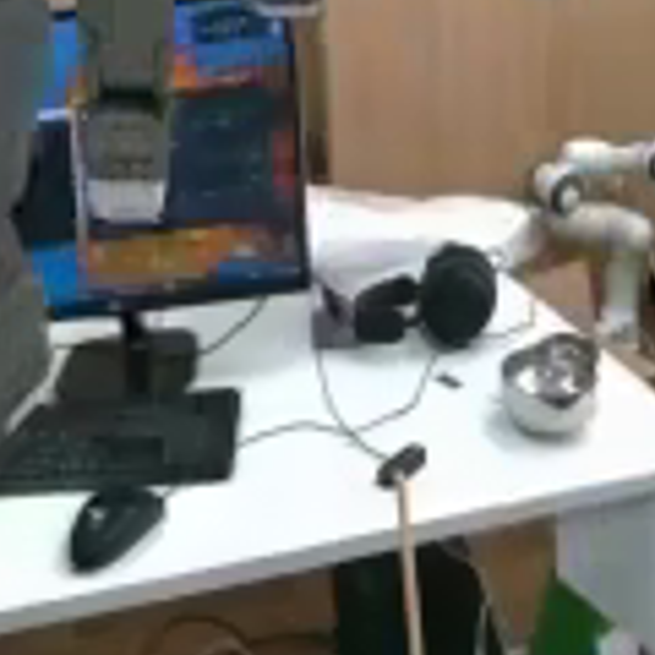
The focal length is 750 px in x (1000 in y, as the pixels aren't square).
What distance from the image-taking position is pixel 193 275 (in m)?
1.034

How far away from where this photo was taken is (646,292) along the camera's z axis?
10.357ft

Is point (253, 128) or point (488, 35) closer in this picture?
point (253, 128)

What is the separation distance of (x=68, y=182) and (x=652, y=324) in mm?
2649

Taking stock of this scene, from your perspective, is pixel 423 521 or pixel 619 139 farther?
pixel 619 139

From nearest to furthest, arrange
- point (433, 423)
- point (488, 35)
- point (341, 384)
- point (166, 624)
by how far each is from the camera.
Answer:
point (433, 423)
point (341, 384)
point (166, 624)
point (488, 35)

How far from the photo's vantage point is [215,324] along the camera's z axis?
1192 millimetres

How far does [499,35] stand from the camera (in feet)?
8.694

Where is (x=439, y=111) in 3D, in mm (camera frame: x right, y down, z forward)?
(391, -576, 2647)

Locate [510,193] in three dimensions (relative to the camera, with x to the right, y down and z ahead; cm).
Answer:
(66.4, -37.5, 279.9)

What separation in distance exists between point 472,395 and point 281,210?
0.311 metres

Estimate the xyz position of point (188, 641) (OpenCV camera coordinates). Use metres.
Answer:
(-0.333, 0.557, 1.816)

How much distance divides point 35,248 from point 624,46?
97.03 inches

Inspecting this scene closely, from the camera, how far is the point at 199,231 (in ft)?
3.369

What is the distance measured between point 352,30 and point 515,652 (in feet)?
5.038

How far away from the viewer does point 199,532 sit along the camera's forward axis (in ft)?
2.548

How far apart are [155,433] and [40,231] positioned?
295 mm

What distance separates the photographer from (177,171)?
39.92 inches

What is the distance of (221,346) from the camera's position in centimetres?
112.9

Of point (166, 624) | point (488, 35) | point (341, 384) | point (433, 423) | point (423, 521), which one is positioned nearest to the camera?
point (423, 521)

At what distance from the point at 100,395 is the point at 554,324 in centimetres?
64.3

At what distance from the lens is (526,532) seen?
2077 millimetres

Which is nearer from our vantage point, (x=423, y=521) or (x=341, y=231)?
(x=423, y=521)
